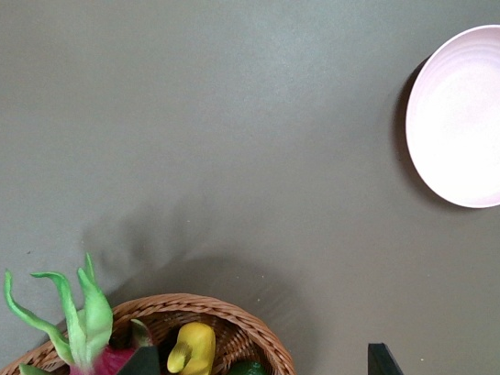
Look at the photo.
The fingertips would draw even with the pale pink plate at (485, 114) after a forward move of 26.7cm.
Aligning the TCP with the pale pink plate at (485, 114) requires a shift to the right.
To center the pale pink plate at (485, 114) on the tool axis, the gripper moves 24.6cm to the right and 15.6cm up.
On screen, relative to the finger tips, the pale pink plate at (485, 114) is higher.
